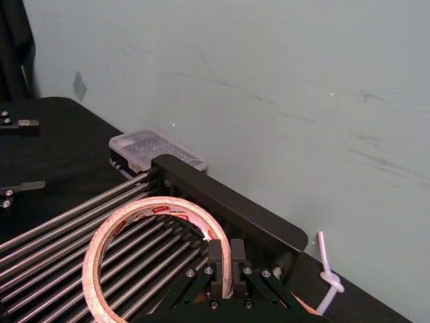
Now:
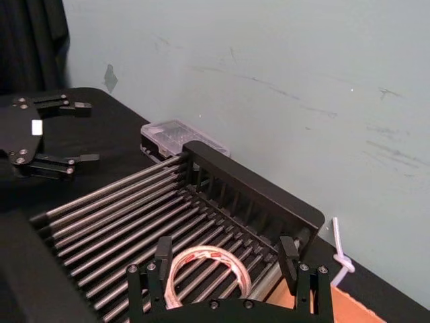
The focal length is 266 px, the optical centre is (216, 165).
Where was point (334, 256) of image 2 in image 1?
[321, 274]
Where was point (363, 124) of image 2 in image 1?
[346, 131]
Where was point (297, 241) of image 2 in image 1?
[278, 269]
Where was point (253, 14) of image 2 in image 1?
[222, 14]
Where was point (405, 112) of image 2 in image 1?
[390, 117]
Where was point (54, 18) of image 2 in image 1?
[15, 23]
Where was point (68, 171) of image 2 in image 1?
[5, 205]
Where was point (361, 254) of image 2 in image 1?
[348, 269]
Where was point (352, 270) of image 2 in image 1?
[341, 289]
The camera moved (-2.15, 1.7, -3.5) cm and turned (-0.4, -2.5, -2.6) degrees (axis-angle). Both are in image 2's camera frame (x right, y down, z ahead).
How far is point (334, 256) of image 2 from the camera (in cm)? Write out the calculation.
Same point in image 1: (321, 274)
Lens distortion: small
Without the rotation = (321, 274) rotated by (0.4, 2.5, 2.6) degrees = (329, 279)
Shift in y = 279 - 256 = 23 px
Pixels from centre = 279 - 165 = 114 px
Depth = (focal length × move down - pixels from centre × move ahead) / shift = (266 × 1.7 - 114 × (-3.5)) / 23 = (452.2 - (-399)) / 23 = 851.2 / 23 = 37.0 cm
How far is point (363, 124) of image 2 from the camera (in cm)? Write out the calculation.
Same point in image 1: (346, 131)
Lens distortion: small
Without the rotation = (346, 131) rotated by (0.4, 2.5, 2.6) degrees = (362, 135)
Shift in y = 135 - 124 = 11 px
Pixels from centre = 135 - 165 = -30 px
Depth = (focal length × move down - pixels from centre × move ahead) / shift = (266 × 1.7 - (-30) × (-3.5)) / 11 = (452.2 - 105) / 11 = 347.2 / 11 = 31.6 cm
